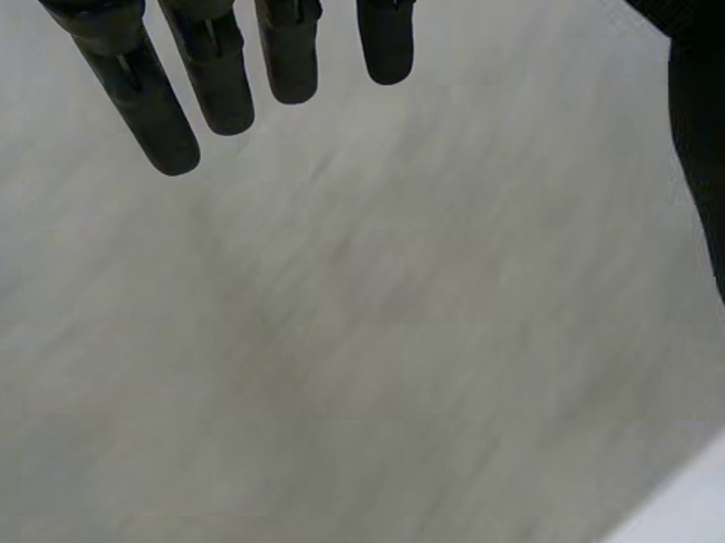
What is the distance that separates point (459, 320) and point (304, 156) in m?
0.27

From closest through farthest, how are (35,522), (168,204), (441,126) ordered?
(35,522), (168,204), (441,126)

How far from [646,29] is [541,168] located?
16.71 inches

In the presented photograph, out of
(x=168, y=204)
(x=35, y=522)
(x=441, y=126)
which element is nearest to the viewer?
(x=35, y=522)

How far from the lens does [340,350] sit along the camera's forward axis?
0.65 meters

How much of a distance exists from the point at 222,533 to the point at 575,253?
58.9 centimetres

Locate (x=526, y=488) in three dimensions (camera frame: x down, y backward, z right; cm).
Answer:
(26.7, -69.5, 20.1)

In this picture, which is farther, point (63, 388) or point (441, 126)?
point (441, 126)

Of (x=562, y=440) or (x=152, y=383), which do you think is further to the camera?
(x=562, y=440)

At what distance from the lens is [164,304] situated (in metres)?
0.60

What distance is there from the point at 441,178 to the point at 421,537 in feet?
1.45

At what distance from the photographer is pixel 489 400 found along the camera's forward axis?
0.71 metres

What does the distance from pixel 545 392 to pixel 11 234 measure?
619 mm

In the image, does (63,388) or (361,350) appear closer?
(63,388)

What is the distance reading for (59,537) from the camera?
0.51 meters

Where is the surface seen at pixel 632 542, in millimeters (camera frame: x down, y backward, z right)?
(345, -704, 344)

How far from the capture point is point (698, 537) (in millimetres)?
640

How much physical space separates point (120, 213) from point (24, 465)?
248mm

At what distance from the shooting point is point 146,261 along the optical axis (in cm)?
60.2

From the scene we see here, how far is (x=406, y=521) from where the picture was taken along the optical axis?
0.63 meters

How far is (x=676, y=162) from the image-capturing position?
97.6 centimetres

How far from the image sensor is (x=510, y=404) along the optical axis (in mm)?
719

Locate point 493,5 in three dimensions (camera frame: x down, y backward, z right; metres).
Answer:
(-0.404, -0.900, 0.200)
